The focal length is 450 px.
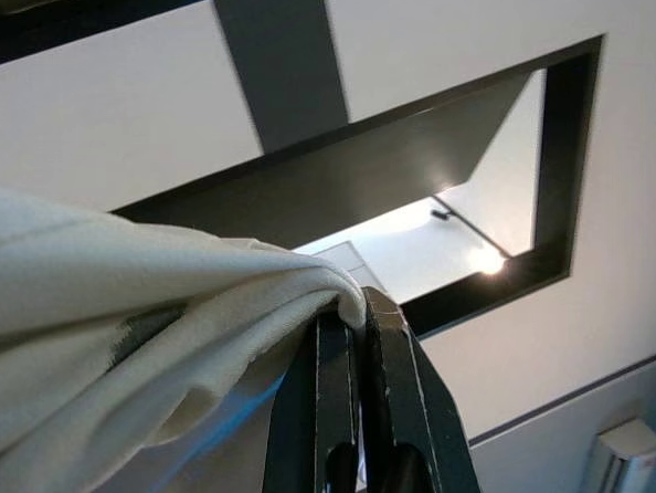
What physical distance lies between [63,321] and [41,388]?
0.011 meters

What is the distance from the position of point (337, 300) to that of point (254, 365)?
0.020m

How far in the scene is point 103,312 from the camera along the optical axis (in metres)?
0.073

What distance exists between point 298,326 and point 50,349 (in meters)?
0.042

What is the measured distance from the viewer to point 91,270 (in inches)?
2.75

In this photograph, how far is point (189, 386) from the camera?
0.076 metres

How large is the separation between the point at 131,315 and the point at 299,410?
0.108ft

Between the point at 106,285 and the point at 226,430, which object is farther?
the point at 226,430

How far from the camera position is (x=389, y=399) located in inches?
2.84

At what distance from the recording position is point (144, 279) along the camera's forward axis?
0.074m

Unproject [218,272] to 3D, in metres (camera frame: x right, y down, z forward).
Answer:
(-0.020, 0.005, 0.080)

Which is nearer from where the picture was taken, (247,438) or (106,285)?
(106,285)

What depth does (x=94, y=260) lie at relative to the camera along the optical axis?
0.230 feet

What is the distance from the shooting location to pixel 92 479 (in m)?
0.071

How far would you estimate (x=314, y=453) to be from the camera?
65mm

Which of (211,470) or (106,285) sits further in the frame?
(211,470)

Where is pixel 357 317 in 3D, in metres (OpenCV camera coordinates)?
(0.005, 0.014, 0.086)

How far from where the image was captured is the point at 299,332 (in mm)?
87

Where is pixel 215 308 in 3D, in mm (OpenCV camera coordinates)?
(-20, 11, 80)
